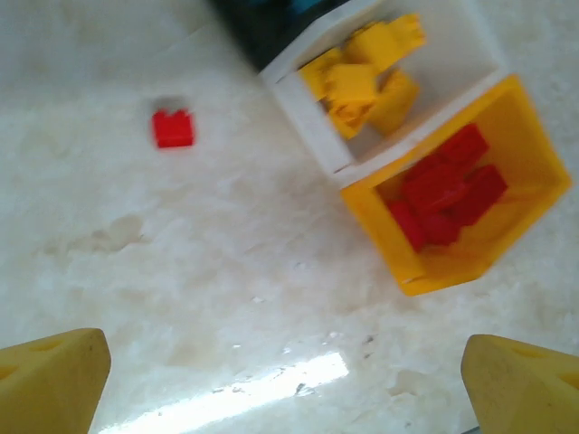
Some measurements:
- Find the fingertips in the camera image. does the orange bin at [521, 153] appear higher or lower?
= Higher
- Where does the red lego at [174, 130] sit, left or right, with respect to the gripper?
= left
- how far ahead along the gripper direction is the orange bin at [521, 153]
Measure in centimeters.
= 26.5
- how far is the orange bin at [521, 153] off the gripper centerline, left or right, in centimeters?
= 22.6 to the right
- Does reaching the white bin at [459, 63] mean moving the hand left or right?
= right
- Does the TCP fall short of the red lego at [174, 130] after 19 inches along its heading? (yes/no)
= No
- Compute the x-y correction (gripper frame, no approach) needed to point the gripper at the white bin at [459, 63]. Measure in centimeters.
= 16.2 to the right; 5.9 up
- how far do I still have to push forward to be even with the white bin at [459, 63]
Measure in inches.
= 11.6
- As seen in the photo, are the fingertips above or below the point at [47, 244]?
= Below
